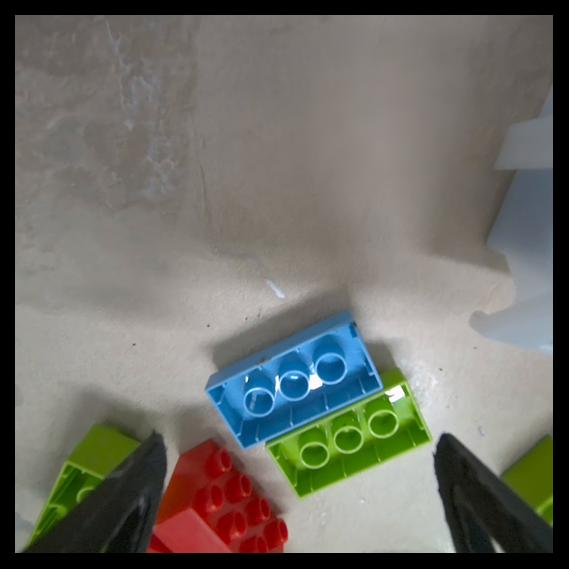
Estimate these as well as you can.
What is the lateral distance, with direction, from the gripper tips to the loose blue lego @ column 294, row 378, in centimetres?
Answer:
0.1 centimetres left, approximately.
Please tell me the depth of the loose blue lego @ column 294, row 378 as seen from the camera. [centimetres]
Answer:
Its depth is about 12.5 centimetres.
